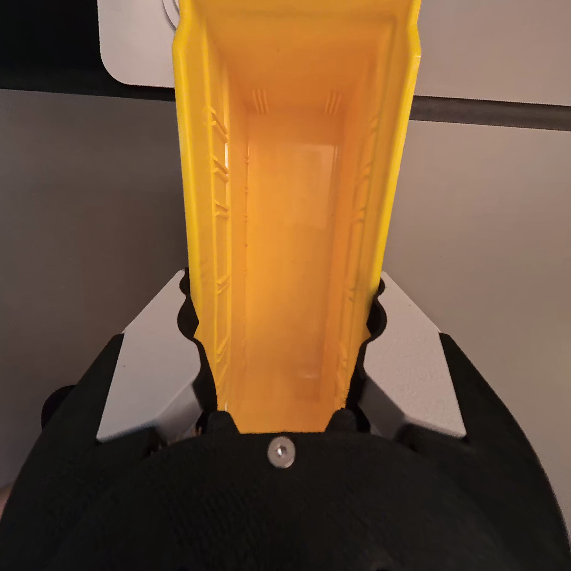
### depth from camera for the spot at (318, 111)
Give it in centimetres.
About 17.6 cm.

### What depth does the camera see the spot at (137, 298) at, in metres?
Somewhere near 0.312 m.

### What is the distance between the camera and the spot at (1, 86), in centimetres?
That's 27.1 cm.

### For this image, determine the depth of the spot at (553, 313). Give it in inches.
It's about 11.8 in away.

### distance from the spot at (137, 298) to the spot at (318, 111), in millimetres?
Looks like 294 mm.

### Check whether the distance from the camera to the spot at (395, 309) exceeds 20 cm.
no

